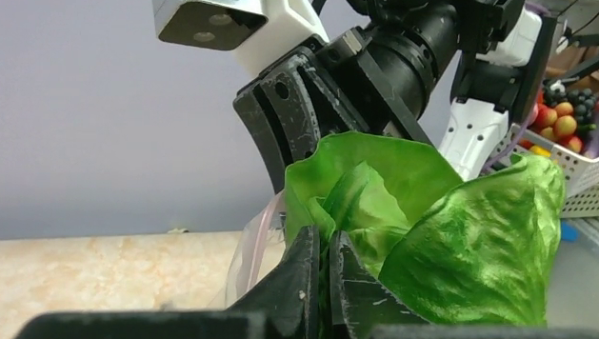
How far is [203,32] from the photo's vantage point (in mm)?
194

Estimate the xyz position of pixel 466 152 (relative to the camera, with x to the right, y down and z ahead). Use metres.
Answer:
(0.190, -0.019, 0.458)

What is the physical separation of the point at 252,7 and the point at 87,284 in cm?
53.4

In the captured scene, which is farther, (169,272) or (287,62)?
(169,272)

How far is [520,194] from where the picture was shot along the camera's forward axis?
0.424 ft

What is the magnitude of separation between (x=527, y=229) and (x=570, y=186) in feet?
2.22

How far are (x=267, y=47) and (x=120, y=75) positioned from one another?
0.50 meters

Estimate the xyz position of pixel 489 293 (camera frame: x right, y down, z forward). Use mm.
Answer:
(58, 38, 120)

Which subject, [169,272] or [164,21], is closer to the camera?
[164,21]

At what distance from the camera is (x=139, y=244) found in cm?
66.3

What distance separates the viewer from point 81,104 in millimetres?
637

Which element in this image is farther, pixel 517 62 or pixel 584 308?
pixel 584 308

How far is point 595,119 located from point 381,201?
2.589 ft

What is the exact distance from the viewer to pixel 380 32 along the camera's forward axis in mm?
229

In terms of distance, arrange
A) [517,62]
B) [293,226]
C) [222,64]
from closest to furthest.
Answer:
[293,226] → [517,62] → [222,64]

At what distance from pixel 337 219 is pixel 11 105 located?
0.65m

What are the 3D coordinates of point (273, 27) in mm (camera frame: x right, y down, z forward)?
(-11, -65, 193)

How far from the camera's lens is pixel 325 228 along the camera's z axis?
0.466ft

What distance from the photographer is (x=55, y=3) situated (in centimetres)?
57.3

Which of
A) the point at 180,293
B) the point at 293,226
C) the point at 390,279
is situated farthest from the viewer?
the point at 180,293

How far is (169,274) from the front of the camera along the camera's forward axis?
60.7 cm

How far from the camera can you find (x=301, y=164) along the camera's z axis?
16.7 cm

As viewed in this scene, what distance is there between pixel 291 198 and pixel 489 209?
7.3cm
